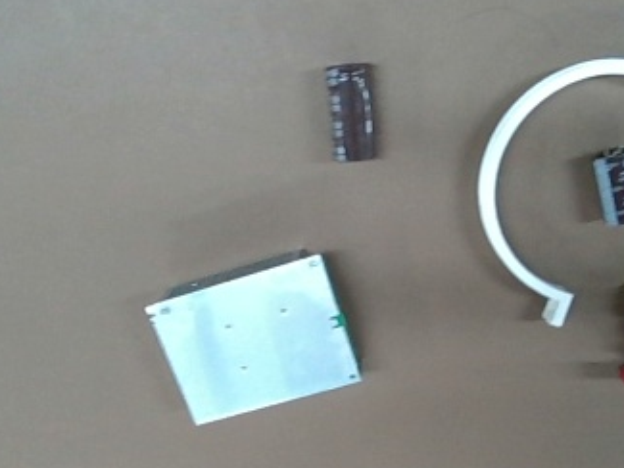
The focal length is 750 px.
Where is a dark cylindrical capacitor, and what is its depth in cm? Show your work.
Location: (352, 83)
Endpoints: (348, 63), (357, 159)
Apparent size = √((357 - 348)² + (159 - 63)²) = 96 px
True size ≈ 6.1 cm
Distance = focal length · true size / apparent size = 750 · 6.1 / 96 = 47.7 cm
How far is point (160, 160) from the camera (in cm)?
52.8
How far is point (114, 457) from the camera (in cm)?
61.5
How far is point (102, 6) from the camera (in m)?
0.495
